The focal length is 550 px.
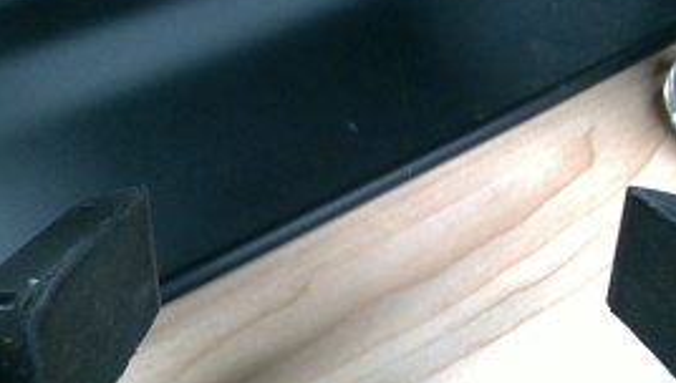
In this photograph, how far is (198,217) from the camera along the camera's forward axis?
19.1 cm

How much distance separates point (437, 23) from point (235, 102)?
9.7 centimetres

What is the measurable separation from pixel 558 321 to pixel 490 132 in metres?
0.08

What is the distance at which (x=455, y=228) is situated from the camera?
0.686ft

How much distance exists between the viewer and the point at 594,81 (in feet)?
0.80

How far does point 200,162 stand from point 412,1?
0.398 feet

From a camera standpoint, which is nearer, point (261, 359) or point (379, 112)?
point (261, 359)

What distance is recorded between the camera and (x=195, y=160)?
0.20 m

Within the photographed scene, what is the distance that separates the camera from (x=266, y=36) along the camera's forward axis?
9.01 inches

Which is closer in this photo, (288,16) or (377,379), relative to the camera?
(377,379)

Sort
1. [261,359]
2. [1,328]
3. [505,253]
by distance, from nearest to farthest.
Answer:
1. [1,328]
2. [261,359]
3. [505,253]

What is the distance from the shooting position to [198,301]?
0.607 ft

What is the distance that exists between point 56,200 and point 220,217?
0.188 feet

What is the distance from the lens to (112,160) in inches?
7.77

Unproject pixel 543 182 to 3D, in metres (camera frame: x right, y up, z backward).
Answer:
(0.083, 0.004, -0.223)

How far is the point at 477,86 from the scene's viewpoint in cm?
22.8

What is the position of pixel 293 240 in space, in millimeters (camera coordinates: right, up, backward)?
(-16, -18, -198)

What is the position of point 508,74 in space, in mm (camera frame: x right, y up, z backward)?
(72, 50, -232)

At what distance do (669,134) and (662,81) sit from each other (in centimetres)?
2.8

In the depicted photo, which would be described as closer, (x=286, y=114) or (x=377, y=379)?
(x=377, y=379)

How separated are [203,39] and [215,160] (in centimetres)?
5.8

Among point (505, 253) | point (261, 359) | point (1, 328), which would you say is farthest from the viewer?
point (505, 253)

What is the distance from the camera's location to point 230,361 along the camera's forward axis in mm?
179
